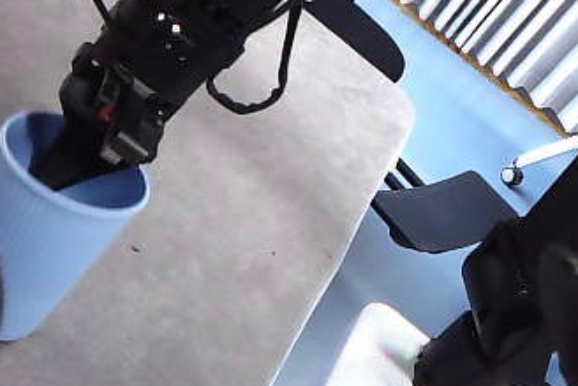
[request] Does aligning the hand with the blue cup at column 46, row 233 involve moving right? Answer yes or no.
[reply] No
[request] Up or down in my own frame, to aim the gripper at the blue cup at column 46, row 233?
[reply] Shift down.
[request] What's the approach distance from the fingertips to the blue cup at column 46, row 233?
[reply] Close to 0.226 m.
